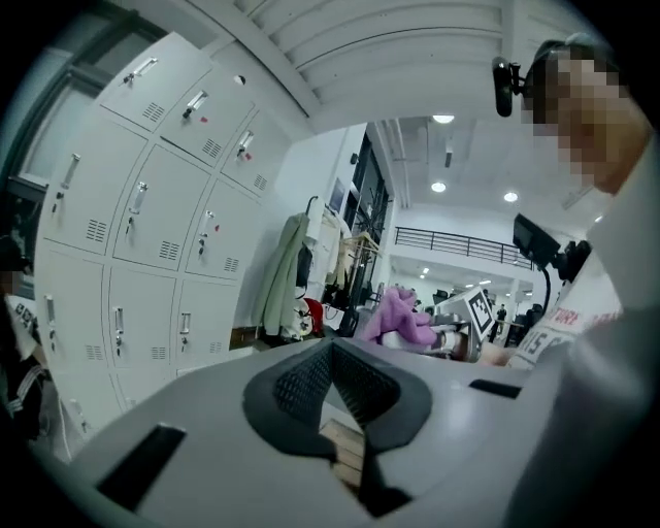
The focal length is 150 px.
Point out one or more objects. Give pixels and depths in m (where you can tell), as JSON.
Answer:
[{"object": "cloth", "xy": [401, 318], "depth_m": 0.144}, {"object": "pale grey lockers", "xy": [135, 258]}]

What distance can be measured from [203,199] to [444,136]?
539.3cm

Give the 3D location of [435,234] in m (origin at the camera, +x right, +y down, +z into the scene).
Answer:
(4.274, -1.180, 5.606)

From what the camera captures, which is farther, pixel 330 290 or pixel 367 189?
pixel 367 189

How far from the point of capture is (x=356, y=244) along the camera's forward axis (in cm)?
147.8

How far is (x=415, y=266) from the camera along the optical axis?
606.4cm

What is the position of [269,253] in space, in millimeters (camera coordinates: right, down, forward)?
(-566, -96, 1389)

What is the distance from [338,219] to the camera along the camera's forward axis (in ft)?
5.693

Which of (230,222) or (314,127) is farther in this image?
(314,127)

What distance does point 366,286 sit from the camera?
4982 millimetres

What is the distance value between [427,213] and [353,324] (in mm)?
6053

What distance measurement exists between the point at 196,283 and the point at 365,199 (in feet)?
13.143

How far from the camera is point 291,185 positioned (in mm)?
1443

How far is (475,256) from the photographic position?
15.946 ft

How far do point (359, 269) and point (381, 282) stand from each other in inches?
184.31

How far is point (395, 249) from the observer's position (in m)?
6.134

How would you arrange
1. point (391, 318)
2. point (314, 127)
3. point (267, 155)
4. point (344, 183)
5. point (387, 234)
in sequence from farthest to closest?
point (387, 234)
point (344, 183)
point (314, 127)
point (267, 155)
point (391, 318)

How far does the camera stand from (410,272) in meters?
6.191
